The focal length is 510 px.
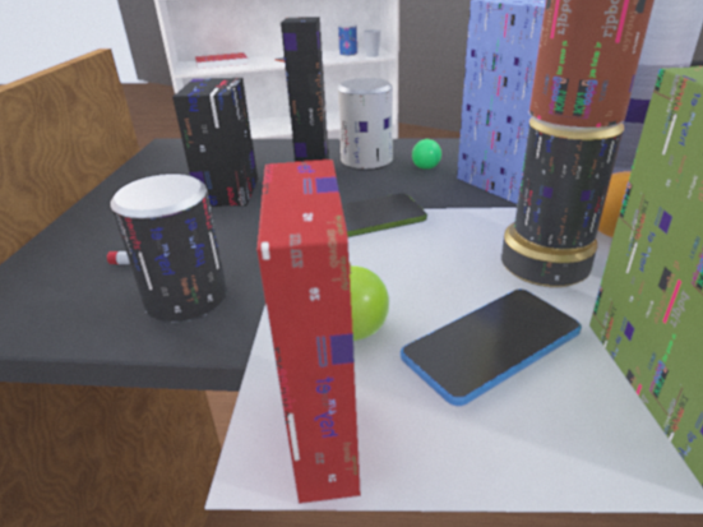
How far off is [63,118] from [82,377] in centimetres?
43.0

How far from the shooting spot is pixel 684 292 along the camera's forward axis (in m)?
0.304

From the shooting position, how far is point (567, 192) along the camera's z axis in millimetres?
424

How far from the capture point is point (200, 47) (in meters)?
2.022

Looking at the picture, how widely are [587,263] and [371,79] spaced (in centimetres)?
39.7

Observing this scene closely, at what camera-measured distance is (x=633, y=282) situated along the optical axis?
35.6 centimetres

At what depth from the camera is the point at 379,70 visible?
87.07 inches

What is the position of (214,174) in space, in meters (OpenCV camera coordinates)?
(-0.163, -0.107, 0.618)

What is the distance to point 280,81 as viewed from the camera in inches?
84.60

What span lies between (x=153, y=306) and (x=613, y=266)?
1.215 feet

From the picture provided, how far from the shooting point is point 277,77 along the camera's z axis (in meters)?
2.139

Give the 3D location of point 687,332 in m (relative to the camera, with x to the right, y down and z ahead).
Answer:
(0.201, 0.041, 0.304)

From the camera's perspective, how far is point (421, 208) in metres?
0.598

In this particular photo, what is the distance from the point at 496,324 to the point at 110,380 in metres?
0.320

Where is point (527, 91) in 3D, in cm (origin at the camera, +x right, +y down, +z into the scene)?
(18.9, -18.5, 55.1)

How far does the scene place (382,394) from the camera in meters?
0.371

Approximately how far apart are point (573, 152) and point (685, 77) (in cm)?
11.5

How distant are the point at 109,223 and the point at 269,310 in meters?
0.468
